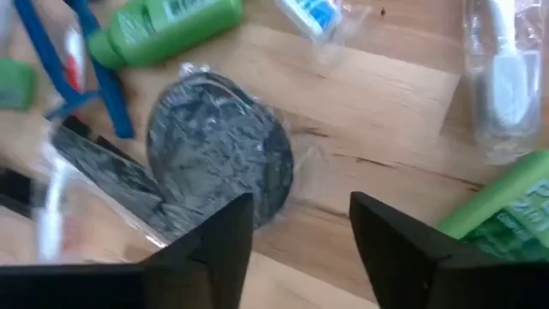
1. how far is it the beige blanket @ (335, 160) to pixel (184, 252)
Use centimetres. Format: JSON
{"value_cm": null}
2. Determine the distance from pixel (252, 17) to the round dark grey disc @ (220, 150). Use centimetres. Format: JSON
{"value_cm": 8.7}
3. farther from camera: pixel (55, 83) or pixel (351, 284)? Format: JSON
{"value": "pixel (55, 83)"}
